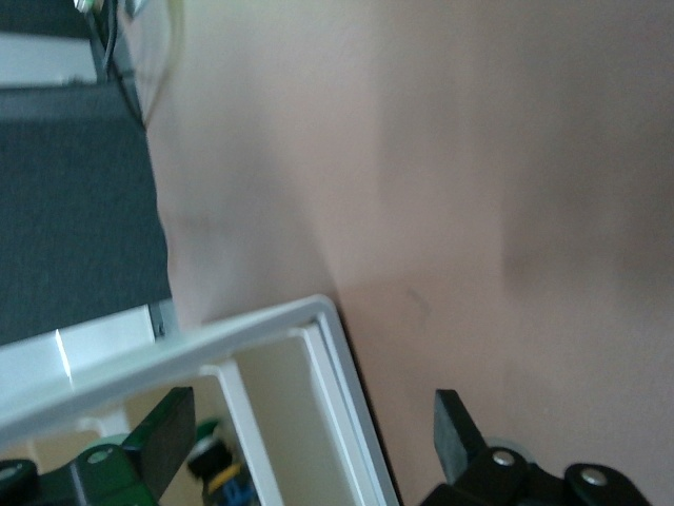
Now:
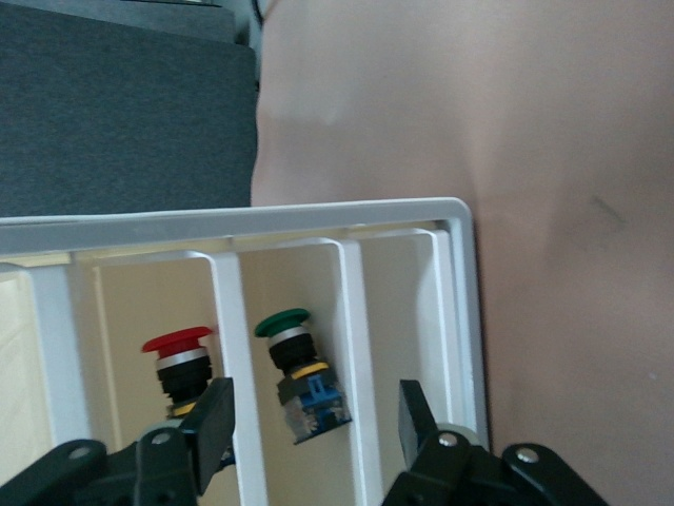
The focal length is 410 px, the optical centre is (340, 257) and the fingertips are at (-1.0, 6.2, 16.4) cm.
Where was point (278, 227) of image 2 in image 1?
[154, 378]
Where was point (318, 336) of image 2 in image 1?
[229, 440]
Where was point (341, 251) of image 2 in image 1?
[221, 376]
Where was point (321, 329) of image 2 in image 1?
[228, 435]
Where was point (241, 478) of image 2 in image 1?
out of view
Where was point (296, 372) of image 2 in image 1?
[212, 481]
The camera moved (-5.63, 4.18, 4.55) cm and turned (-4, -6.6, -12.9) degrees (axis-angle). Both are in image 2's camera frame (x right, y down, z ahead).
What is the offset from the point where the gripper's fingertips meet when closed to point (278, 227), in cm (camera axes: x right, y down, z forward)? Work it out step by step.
Same point in image 1: (154, 378)
Lens distortion: small
Corrected for the turn = (154, 378) rotated by (4, 6.6, 12.9) degrees = (193, 306)
Shift in x = 193 − 278 = -85 px
Pixels from centre = 193 − 340 = -147 px
Depth = (focal length × move right − pixels from centre × move ahead) ÷ shift = (410 × (-5.63) − (-147) × 4.55) ÷ (-85) = (-2308.3 − (-668.85)) ÷ (-85) = -1639.45 ÷ (-85) = 19.3 cm
Right of the camera = (x − centre x) × depth ÷ focal length = (278 − 340) × 19.3 ÷ 410 = -2.9 cm
Down from the camera = (y − centre y) × depth ÷ focal length = (227 − 257) × 19.3 ÷ 410 = -1.4 cm
Offset = (right, down, depth) − fingertips = (-2.9, -1.4, 19.3) − (-1.0, 6.2, 16.4) = (-1.9, -7.6, 2.9) cm
Is that point where the fingertips would close? no
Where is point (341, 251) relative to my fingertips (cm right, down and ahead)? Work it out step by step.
Same point in image 1: (221, 376)
Lens distortion: small
Corrected for the turn = (221, 376) rotated by (4, 6.6, 12.9) degrees = (253, 320)
Shift in x = 253 − 341 = -88 px
Pixels from centre = 253 − 340 = -87 px
Depth = (focal length × move right − pixels from centre × move ahead) ÷ shift = (410 × (-5.63) − (-87) × 4.55) ÷ (-88) = (-2308.3 − (-395.85)) ÷ (-88) = -1912.45 ÷ (-88) = 21.7 cm
Right of the camera = (x − centre x) × depth ÷ focal length = (341 − 340) × 21.7 ÷ 410 = 0.1 cm
Down from the camera = (y − centre y) × depth ÷ focal length = (251 − 257) × 21.7 ÷ 410 = -0.3 cm
Offset = (right, down, depth) − fingertips = (0.1, -0.3, 21.7) − (-1.0, 6.2, 16.4) = (1.1, -6.5, 5.3) cm
Is that point where the fingertips would close? no
